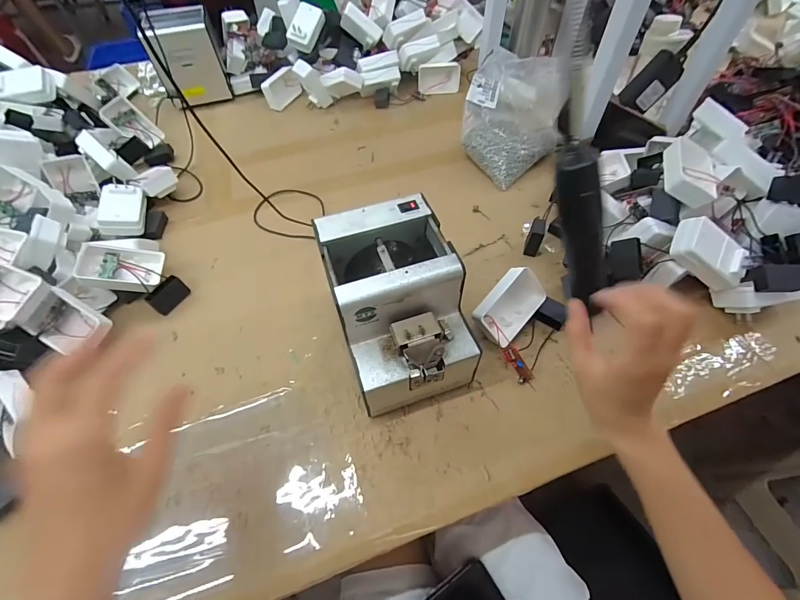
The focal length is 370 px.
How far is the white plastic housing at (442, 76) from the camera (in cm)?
80.5
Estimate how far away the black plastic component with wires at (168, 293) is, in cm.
49.4
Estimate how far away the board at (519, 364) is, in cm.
42.4
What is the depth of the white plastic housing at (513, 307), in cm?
44.7
